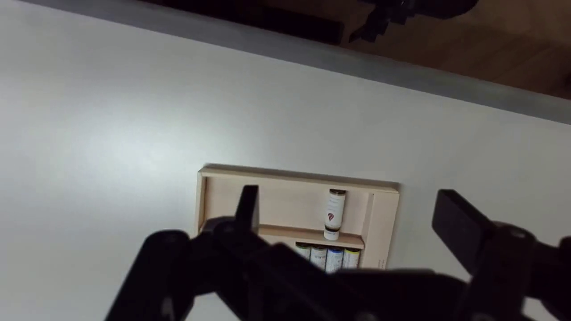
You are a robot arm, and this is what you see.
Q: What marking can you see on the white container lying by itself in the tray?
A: It has a small reddish mark on its white label.
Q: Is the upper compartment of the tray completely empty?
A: No, there is a small white container in it.
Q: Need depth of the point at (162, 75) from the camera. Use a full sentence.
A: The camera sees the point at (162, 75) at a depth of 44.8 cm.
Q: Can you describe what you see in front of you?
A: I see a pale wooden tray with compartments holding small tubes or bottles on a light-coloured table, with black gripper parts in the foreground.
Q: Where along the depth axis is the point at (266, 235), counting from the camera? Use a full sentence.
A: The point at (266, 235) has a depth from the camera of 48.7 cm.
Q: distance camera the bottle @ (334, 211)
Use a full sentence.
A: The bottle @ (334, 211) lies at roughly 47.6 cm from the camera.
